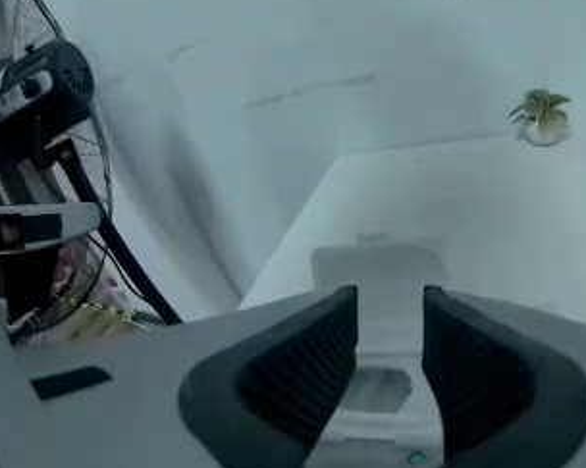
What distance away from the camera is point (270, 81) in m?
0.50

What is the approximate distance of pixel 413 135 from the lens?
1.467 feet

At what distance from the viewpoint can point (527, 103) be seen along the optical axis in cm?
29.9

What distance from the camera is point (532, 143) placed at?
12.74 inches

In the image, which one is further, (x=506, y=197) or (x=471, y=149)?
(x=471, y=149)

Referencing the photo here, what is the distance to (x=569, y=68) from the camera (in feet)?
0.85

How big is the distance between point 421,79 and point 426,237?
0.27m

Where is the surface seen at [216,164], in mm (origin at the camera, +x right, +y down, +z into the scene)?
(-176, -149, 675)

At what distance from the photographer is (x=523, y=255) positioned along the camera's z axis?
0.22 metres

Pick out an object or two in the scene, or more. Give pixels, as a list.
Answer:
- wet wipe pack [378, 393]

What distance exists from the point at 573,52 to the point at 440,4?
234 millimetres

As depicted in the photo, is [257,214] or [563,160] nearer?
[563,160]

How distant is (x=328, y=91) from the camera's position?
18.24 inches

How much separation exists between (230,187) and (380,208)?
431mm

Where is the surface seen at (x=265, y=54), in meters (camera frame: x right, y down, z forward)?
(-0.068, -0.310, 0.471)

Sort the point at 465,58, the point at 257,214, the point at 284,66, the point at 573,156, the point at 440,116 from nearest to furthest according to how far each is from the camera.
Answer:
the point at 573,156 < the point at 465,58 < the point at 440,116 < the point at 284,66 < the point at 257,214

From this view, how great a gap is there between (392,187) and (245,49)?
36.9 cm

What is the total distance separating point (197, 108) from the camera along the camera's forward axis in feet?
1.99
